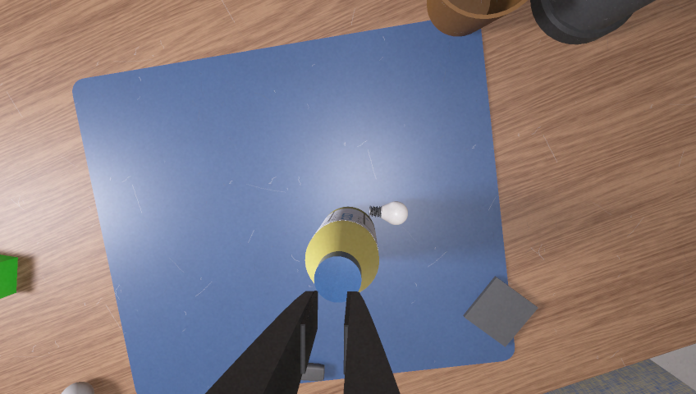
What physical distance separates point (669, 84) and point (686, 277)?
192 millimetres

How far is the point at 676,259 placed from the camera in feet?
1.169

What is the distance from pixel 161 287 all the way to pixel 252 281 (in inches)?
3.92

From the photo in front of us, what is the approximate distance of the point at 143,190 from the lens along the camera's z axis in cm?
37.3

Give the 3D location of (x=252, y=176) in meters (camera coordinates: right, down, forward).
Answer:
(-0.098, -0.021, 0.366)

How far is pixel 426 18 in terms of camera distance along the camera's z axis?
34.4 centimetres

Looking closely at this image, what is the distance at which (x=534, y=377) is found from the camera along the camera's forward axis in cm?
37.5

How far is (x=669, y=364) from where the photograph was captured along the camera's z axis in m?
1.210

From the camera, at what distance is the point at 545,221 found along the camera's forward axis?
358mm

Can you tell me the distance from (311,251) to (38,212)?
12.98 inches

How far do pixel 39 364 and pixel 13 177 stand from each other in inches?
8.26

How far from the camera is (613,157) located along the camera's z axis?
1.146 ft

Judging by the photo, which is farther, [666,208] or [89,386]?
[89,386]

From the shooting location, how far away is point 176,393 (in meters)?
0.395

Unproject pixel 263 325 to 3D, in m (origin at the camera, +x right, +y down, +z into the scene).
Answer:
(-0.091, 0.137, 0.382)

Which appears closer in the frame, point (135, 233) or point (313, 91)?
point (313, 91)

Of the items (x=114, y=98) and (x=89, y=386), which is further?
(x=89, y=386)
